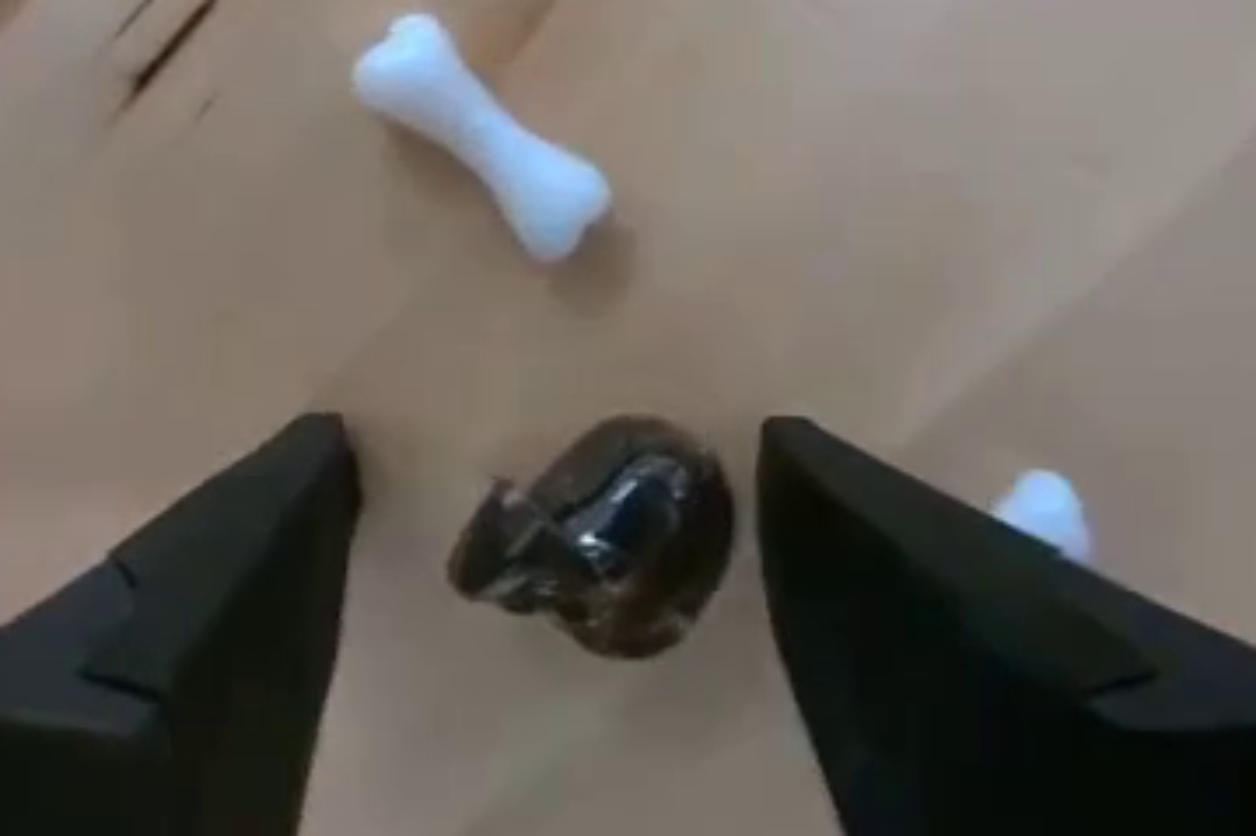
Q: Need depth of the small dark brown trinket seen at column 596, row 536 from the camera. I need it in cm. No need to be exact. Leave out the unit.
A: 10
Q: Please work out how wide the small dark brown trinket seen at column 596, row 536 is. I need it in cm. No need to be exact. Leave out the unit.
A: 2
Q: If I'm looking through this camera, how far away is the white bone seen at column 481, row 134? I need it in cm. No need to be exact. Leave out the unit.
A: 10
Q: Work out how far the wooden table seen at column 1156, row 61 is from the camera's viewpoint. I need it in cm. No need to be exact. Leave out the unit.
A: 10
